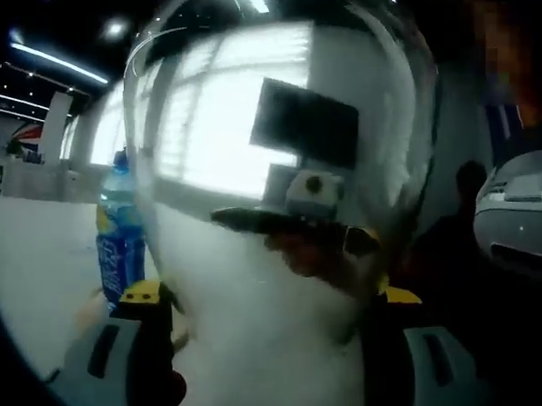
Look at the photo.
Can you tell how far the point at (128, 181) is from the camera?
Approx. 0.167 metres
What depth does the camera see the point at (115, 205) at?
Approx. 0.156 metres
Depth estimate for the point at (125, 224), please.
Approx. 0.164 metres
